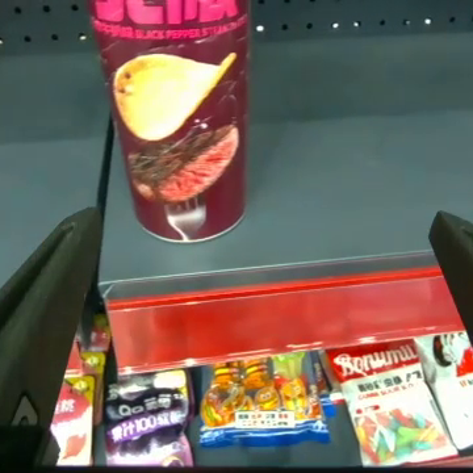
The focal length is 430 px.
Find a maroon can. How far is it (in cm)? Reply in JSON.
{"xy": [174, 41], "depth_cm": 16.1}
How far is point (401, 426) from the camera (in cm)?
55.8
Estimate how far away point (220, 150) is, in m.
0.200
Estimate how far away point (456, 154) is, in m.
0.295
